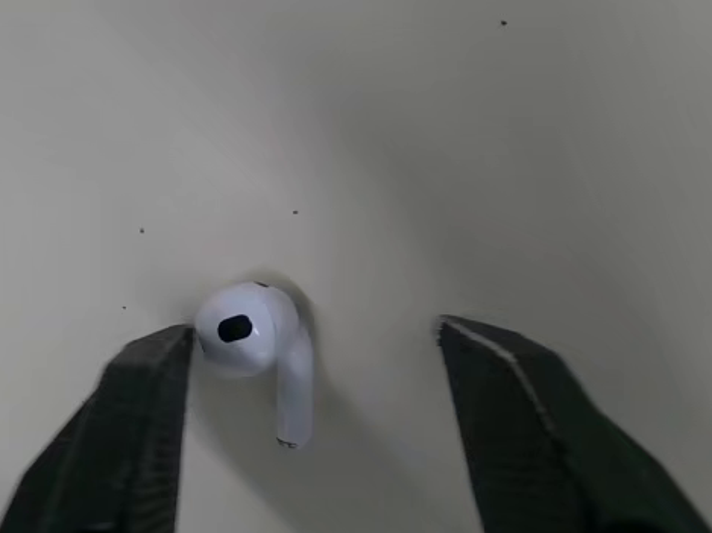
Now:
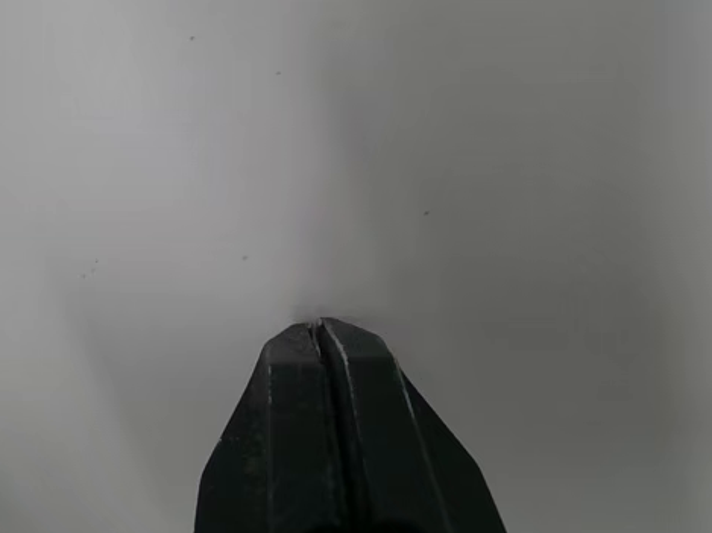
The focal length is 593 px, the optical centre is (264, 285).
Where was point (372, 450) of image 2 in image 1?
on the gripper
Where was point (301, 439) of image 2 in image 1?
on the gripper
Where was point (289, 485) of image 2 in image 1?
on the gripper
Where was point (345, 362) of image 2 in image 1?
on the gripper
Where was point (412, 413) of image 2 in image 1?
on the gripper
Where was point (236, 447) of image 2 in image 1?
on the gripper
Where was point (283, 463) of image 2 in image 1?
on the gripper
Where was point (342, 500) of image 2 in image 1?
on the gripper
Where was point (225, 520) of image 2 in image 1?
on the gripper
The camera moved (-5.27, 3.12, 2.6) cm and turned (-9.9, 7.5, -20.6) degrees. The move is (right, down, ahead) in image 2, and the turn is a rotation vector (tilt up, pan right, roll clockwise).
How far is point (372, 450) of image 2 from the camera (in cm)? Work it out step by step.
Same point in image 1: it moves with the camera, so can't triangulate
Estimated depth ≈ 6.5 cm
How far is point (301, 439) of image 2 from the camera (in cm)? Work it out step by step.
Same point in image 1: it moves with the camera, so can't triangulate
Estimated depth ≈ 6.7 cm
